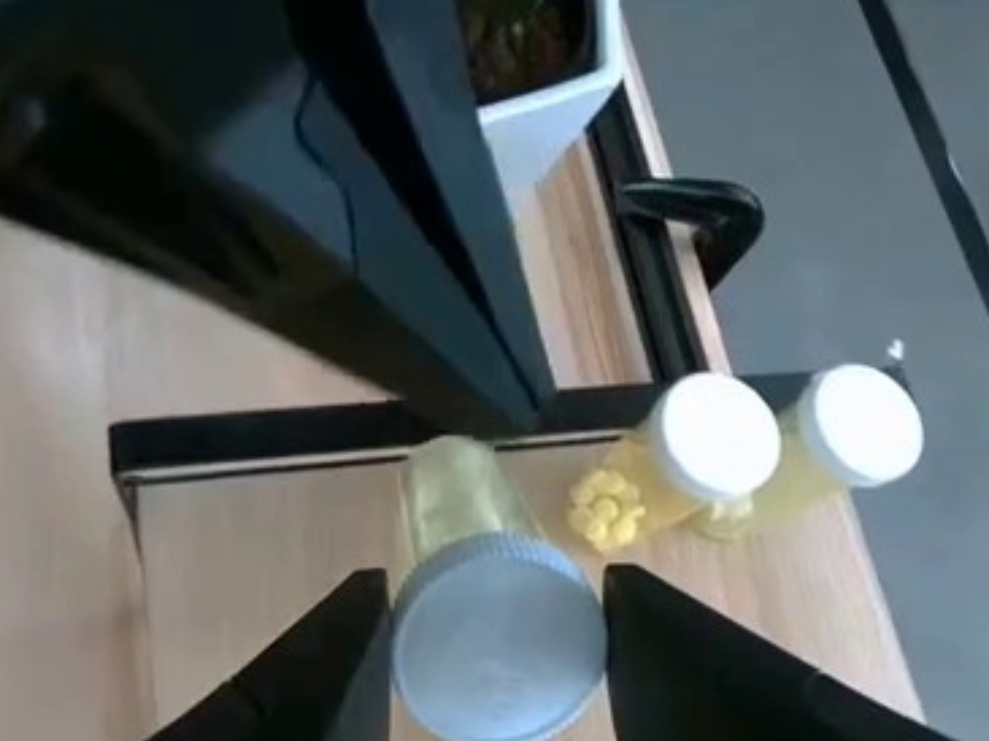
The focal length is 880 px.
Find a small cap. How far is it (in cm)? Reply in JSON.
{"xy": [501, 623], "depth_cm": 9.9}
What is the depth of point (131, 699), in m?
0.33
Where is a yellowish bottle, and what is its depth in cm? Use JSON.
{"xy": [682, 474], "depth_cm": 17.9}
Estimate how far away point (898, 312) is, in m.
1.59
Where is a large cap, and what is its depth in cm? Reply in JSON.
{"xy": [712, 428], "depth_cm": 18.0}
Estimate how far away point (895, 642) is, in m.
0.24
